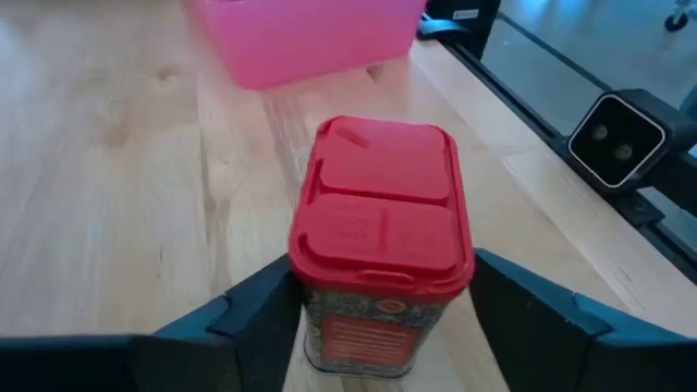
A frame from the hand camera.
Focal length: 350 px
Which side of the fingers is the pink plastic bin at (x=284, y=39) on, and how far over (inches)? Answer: From here, 2.3 inches left.
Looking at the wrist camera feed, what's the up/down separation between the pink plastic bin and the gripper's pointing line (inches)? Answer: You need 3.0 inches up.
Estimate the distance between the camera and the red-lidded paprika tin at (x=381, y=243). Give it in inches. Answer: Estimated at 3.3 inches.
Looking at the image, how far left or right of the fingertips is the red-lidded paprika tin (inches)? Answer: That's 0.1 inches left.
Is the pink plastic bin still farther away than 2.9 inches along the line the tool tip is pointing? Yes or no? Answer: Yes.
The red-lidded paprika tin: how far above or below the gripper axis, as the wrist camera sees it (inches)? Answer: That's 0.7 inches up, gripper frame.
